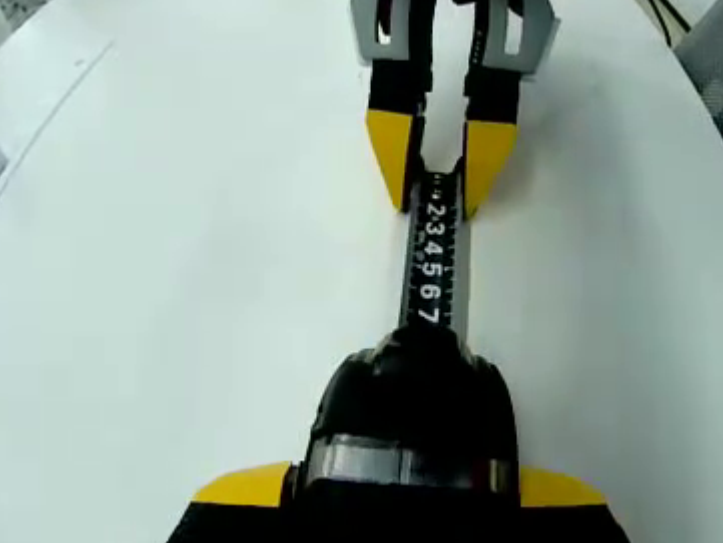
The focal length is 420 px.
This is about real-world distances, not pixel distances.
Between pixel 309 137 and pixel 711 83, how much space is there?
33.3 centimetres

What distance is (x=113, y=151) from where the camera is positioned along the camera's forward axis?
269 millimetres

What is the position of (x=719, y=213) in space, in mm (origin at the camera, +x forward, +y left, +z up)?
(183, -210, 36)

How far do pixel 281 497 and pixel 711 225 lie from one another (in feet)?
0.823

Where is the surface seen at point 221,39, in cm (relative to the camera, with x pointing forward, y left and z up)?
(32.7, 13.1, 20.7)

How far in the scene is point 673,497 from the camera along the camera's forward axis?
12.8cm

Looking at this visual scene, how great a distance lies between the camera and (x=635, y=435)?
0.475 ft

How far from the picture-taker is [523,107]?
9.40 inches

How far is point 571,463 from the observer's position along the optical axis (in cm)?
14.6

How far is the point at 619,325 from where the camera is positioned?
6.62 inches

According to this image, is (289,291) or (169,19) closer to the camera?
(289,291)

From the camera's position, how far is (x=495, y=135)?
16.6cm

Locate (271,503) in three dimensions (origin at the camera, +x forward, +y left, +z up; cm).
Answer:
(8.7, 2.2, -5.4)

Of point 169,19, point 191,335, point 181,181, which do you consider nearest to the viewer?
point 191,335

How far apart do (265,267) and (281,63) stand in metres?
0.175

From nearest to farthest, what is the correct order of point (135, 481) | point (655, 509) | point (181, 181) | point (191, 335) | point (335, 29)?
1. point (655, 509)
2. point (135, 481)
3. point (191, 335)
4. point (181, 181)
5. point (335, 29)

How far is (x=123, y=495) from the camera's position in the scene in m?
0.156

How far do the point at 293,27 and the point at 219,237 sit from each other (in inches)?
8.34

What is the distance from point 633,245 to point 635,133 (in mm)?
89

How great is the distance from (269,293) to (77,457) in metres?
0.138

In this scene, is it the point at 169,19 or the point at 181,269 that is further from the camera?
the point at 169,19

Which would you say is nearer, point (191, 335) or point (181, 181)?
point (191, 335)

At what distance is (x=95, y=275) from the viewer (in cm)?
21.8
